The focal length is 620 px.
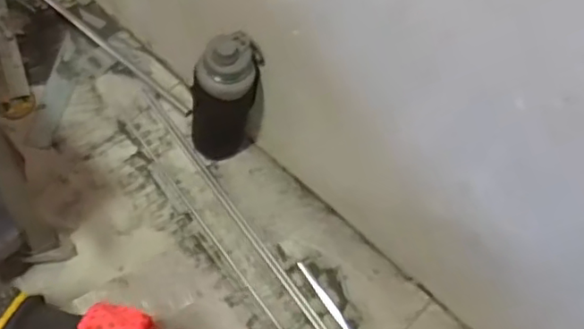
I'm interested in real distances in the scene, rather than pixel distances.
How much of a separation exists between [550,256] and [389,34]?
33.4cm

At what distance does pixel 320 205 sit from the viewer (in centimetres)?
113.5

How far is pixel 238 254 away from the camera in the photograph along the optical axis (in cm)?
106.3

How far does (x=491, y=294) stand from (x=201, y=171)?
1.654 ft

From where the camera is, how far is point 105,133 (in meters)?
1.14

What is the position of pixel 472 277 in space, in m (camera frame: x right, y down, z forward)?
(0.257, 0.169, 0.982)

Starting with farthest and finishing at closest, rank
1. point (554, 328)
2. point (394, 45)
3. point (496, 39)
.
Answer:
point (554, 328), point (394, 45), point (496, 39)

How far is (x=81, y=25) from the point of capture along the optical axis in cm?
121.8

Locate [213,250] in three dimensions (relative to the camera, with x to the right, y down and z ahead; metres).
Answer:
(-0.139, 0.149, 1.056)

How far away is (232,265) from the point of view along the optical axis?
105.2 cm

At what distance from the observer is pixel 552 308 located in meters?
0.89

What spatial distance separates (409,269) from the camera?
1.09 metres

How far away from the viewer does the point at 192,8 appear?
3.389 ft

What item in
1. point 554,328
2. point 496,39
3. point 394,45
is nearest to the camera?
point 496,39

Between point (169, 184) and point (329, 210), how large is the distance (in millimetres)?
290

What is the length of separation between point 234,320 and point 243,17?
1.568ft

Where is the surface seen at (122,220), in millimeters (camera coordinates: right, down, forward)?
(-302, 98, 1053)

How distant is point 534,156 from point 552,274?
0.600 ft

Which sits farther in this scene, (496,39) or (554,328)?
(554,328)

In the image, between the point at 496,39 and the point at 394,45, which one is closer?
the point at 496,39

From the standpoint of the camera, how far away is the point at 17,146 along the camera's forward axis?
3.502 ft

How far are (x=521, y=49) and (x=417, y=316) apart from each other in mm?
537
